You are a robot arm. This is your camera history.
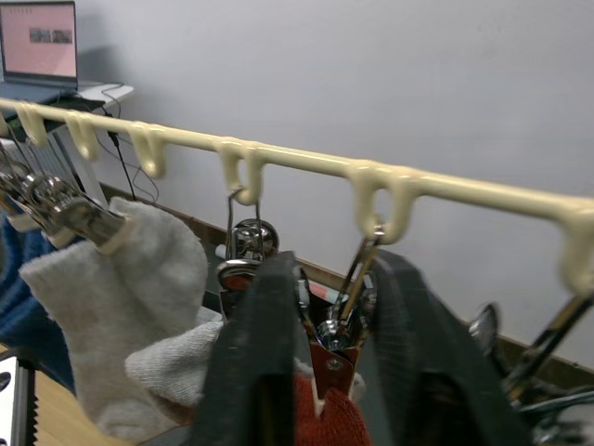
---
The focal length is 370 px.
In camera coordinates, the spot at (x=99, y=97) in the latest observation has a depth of 96 cm.
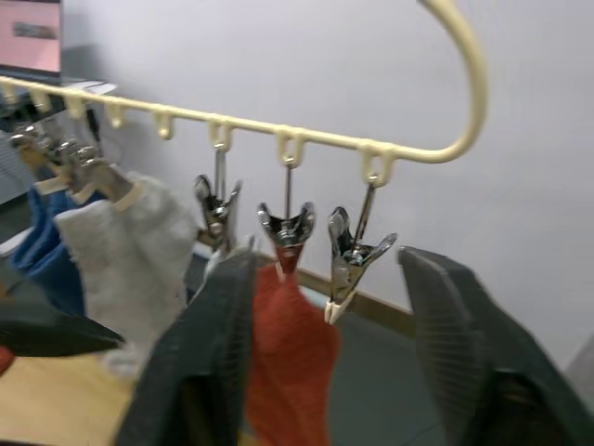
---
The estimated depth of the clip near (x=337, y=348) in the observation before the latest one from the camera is 9 cm.
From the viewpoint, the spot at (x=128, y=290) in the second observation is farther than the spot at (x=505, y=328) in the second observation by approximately 21 cm.
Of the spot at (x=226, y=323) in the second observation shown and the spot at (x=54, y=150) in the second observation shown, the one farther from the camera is the spot at (x=54, y=150) in the second observation shown.
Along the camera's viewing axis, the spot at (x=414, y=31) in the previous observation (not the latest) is 70 cm out.
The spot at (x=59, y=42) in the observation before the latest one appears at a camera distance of 98 cm.
